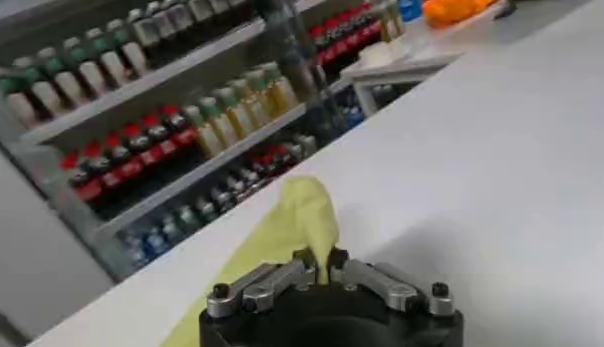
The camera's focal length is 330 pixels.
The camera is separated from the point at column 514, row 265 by 24.5 centimetres.
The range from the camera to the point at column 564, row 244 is 24.2 centimetres.
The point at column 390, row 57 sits 109.0 centimetres from the camera.
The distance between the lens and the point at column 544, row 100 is 42.9 centimetres.
